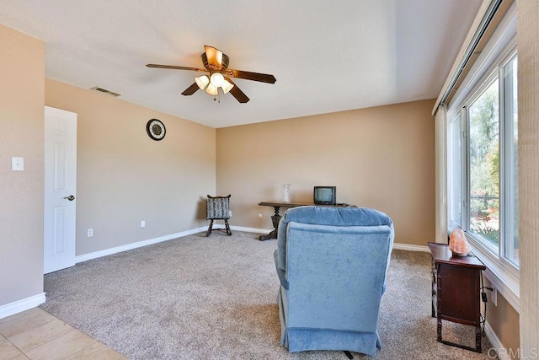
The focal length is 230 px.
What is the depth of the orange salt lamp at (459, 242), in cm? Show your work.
Endpoints: (459, 229), (460, 256)
Actual size ≈ 20.3 cm
Size in the image = √((460 - 459)² + (256 - 229)²) = 27 px
Depth = focal length · actual size / size in the image = 230 · 20.3 / 27 = 172.9 cm
